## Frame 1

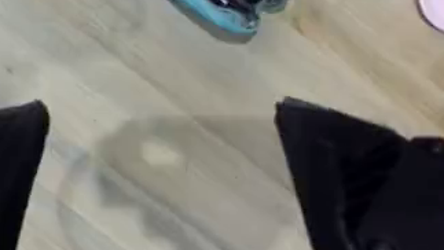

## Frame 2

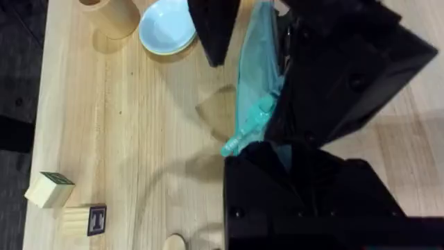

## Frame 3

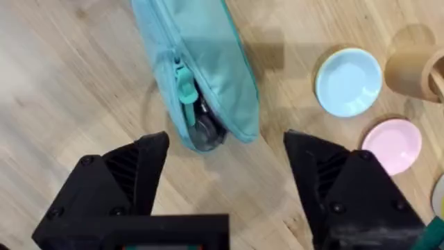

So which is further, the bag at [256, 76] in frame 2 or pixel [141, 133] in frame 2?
pixel [141, 133] in frame 2

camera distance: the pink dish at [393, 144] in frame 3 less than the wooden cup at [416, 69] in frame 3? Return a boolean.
False

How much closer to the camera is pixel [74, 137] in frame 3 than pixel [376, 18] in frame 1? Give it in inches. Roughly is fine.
9

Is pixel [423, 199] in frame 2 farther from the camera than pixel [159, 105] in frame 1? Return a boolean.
False

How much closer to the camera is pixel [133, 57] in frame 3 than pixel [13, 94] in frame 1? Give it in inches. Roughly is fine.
7

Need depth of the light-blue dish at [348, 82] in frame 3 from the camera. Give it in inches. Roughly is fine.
12

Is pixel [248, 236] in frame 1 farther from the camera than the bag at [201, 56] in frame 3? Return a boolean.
True

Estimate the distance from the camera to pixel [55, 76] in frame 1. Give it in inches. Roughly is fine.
19

